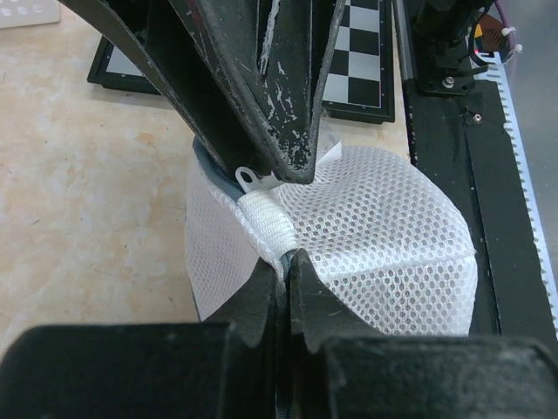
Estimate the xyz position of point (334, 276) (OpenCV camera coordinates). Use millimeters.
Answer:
(22, 27, 150)

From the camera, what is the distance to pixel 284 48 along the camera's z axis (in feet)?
0.38

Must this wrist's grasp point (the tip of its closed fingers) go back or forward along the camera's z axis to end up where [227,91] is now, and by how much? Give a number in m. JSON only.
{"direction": "back", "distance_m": 0.042}

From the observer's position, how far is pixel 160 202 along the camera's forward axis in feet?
1.18

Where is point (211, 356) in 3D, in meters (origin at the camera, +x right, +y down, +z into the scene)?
(-0.006, 0.012, 0.032)

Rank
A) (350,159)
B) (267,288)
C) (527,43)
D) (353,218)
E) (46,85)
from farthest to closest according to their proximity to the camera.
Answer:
(527,43) > (46,85) > (350,159) > (353,218) > (267,288)

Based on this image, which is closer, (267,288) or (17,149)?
(267,288)

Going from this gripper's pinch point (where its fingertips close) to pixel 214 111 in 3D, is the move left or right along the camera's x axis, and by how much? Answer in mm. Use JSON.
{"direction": "left", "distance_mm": 25}

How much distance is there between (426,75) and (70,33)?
0.41m

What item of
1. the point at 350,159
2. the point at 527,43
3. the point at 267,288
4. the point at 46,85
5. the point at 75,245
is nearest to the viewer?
the point at 267,288

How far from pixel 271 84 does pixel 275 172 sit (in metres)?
0.03

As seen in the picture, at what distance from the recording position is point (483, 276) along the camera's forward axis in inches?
14.03

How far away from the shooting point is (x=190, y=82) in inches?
5.00

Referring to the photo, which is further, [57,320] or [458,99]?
[458,99]

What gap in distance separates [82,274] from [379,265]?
0.28m

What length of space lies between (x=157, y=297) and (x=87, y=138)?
177 mm

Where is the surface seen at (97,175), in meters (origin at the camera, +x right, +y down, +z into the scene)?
(-0.175, -0.032, 0.365)

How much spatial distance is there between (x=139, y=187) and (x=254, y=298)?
0.991ft

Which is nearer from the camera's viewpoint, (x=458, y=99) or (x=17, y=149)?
(x=17, y=149)

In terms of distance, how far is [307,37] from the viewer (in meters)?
0.12

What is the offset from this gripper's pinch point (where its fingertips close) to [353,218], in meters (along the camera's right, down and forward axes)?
(0.030, -0.015, 0.017)

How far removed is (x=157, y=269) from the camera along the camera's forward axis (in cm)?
33.8

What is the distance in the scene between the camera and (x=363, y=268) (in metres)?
0.15

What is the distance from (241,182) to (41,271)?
0.28 meters

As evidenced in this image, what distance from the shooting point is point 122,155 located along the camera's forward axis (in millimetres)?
375

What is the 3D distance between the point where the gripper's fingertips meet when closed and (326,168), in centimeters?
6.6

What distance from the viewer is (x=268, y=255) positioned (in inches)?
5.07
